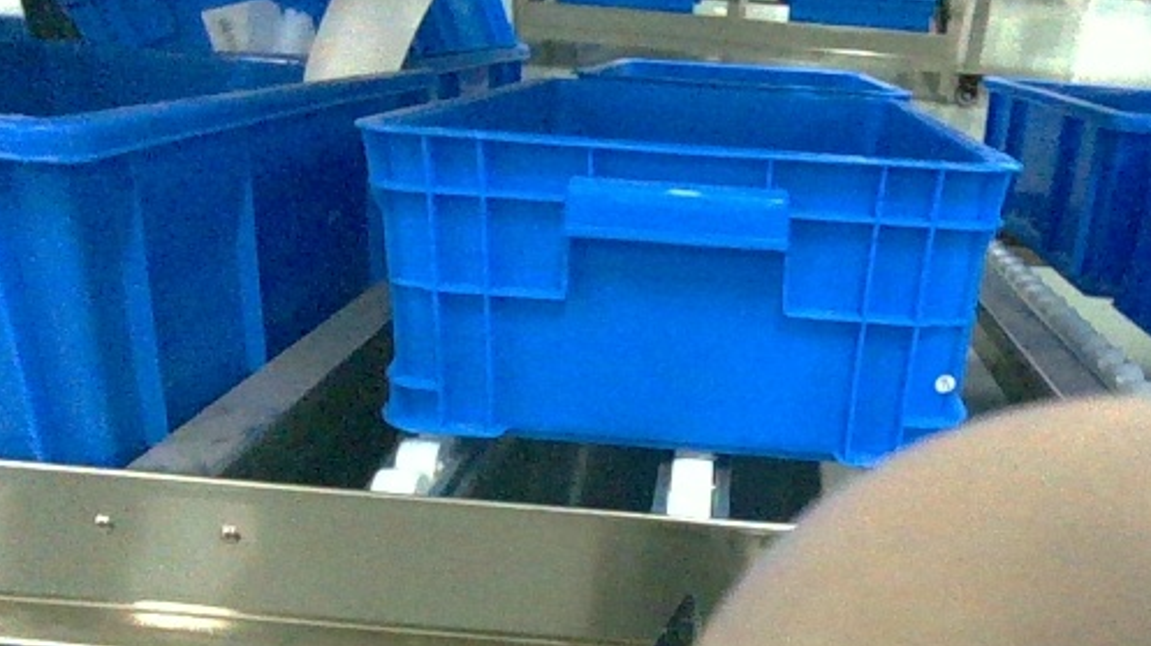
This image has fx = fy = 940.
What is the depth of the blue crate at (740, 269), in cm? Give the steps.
True size: about 29.6 cm
Endpoints: (388, 245), (977, 286)
Apparent size = sqrt((977 - 388)^2 + (286 - 245)^2) = 590 px
Depth = focal length * true size / apparent size = 940 * 29.6 / 590 = 47.2 cm
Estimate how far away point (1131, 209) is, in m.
0.840
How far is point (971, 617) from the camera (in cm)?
6.8
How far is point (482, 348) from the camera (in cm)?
48.9
